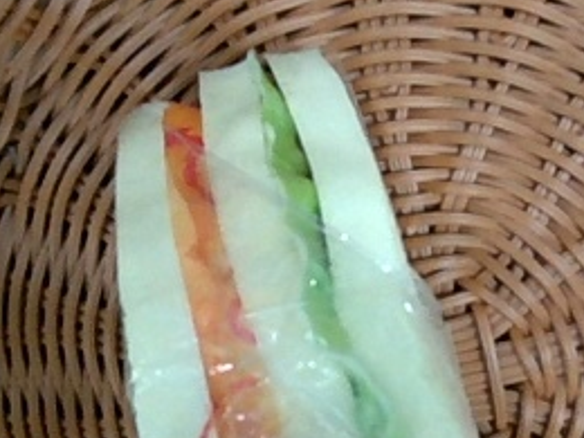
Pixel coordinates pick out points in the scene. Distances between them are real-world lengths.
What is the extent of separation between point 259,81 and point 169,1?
0.121ft

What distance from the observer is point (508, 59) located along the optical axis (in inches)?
7.41

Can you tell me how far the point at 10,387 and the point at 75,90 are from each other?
0.073 metres

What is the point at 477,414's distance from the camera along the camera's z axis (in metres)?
0.196

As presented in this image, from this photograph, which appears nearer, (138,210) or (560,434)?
(138,210)

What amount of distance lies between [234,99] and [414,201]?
1.85 inches

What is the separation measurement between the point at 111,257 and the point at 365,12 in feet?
0.262

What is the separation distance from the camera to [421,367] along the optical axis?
0.447 ft

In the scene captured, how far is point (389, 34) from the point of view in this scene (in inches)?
7.54

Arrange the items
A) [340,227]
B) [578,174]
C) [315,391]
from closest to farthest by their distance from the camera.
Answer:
[315,391], [340,227], [578,174]

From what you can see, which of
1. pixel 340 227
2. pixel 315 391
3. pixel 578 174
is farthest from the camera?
pixel 578 174

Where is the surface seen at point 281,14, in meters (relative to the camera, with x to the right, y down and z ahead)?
(-0.002, -0.044, 0.197)

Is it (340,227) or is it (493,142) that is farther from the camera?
(493,142)

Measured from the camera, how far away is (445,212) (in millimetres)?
193

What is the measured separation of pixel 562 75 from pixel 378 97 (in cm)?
4.0

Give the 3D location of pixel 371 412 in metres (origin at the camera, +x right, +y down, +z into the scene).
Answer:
(0.012, 0.029, 0.129)

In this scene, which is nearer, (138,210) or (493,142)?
(138,210)

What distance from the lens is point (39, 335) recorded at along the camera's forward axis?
21.3 cm

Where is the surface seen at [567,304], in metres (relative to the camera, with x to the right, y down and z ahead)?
(0.062, 0.019, 0.191)

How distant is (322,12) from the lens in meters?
0.194

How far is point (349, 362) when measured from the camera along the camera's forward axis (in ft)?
0.444

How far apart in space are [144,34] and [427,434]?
0.115 meters

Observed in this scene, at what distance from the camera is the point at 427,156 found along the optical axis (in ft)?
0.635
